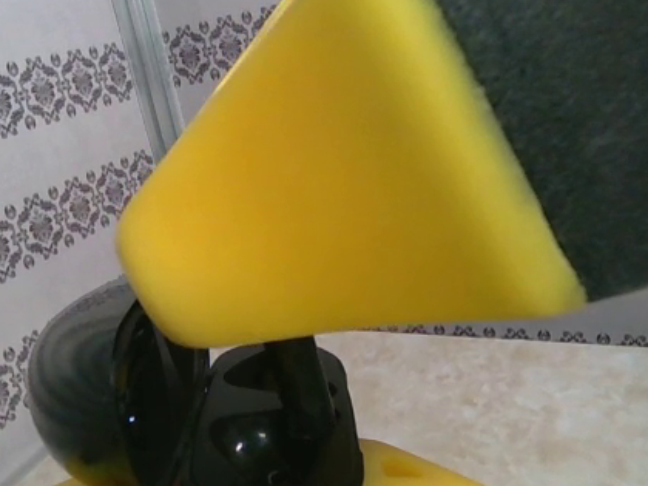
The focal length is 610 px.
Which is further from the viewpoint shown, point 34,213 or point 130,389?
point 34,213

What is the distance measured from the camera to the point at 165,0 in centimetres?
72.7

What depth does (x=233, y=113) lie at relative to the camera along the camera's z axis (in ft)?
0.165

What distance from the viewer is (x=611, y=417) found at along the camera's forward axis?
515 millimetres

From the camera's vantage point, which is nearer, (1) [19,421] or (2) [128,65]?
(1) [19,421]

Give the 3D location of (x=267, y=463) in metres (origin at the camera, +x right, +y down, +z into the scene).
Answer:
(-0.006, 0.024, 0.065)

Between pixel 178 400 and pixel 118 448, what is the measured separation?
0.048ft

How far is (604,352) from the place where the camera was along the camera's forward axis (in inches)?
23.68

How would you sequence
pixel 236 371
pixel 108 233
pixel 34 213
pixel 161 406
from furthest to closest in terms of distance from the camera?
pixel 108 233 → pixel 34 213 → pixel 236 371 → pixel 161 406

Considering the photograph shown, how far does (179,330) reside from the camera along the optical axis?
0.198ft

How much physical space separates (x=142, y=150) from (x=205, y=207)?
76.0 centimetres

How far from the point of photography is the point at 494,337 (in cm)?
72.0

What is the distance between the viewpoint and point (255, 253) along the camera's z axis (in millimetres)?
54

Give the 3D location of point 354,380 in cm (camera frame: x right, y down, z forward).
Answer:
(3.0, 14.1, 62.5)

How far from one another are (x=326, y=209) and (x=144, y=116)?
0.776 meters

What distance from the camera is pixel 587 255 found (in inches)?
1.93

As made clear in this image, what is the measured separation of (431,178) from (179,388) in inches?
1.73

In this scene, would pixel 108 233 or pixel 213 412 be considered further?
pixel 108 233

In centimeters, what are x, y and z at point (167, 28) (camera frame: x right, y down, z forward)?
(-19.4, -26.6, 74.1)

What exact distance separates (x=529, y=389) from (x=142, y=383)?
55.5 centimetres

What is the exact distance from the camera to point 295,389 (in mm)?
70

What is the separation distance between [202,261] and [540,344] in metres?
0.625

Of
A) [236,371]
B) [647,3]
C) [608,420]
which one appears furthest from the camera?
[608,420]
